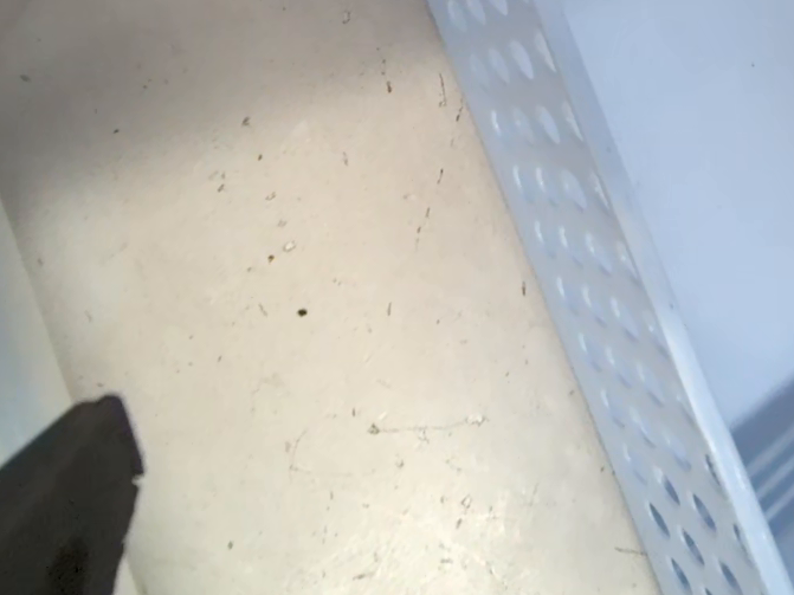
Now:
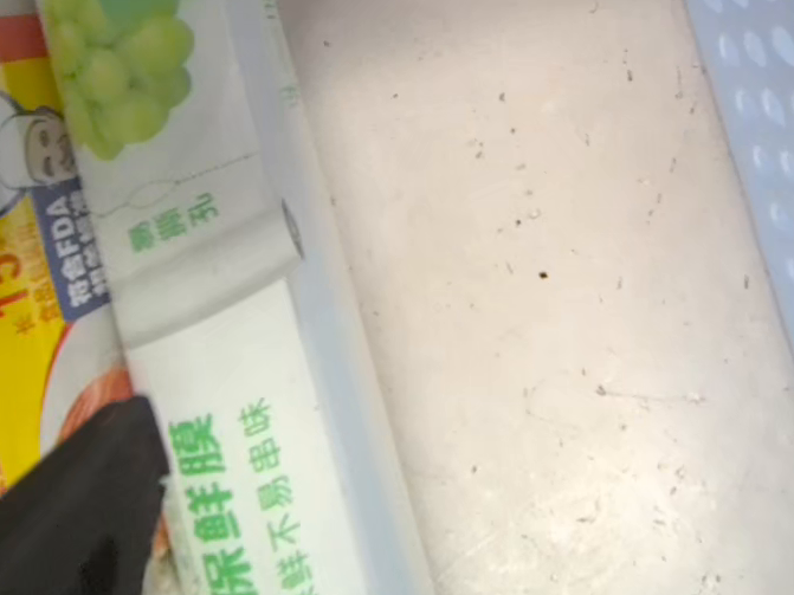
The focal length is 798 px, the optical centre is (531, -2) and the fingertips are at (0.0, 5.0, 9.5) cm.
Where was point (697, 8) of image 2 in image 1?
[446, 28]
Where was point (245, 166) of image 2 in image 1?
out of view
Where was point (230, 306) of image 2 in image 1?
out of view
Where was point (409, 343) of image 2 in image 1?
[143, 413]
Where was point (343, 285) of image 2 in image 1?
[42, 357]
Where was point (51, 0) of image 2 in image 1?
out of view
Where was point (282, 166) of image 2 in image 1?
out of view
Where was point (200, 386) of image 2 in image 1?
out of view
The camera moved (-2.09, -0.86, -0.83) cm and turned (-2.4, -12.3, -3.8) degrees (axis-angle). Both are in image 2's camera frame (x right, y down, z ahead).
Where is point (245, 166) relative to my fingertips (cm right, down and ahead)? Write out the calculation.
Same point in image 1: out of view, so can't triangulate
Estimated depth ~ 16.7 cm
Right of the camera ~ -6.0 cm
Down from the camera ~ 3.3 cm
Offset = (right, down, depth) - fingertips = (-6.0, 3.3, 16.7) - (0.0, 5.0, 9.5) = (-6.0, -1.7, 7.2) cm
Would the fingertips close on that exact spot? no
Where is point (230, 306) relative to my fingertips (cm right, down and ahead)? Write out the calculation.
Same point in image 1: out of view, so can't triangulate
Estimated depth ~ 16.1 cm
Right of the camera ~ -6.1 cm
Down from the camera ~ 5.8 cm
Offset = (right, down, depth) - fingertips = (-6.1, 5.8, 16.1) - (0.0, 5.0, 9.5) = (-6.1, 0.8, 6.6) cm
Would the fingertips close on that exact spot? no
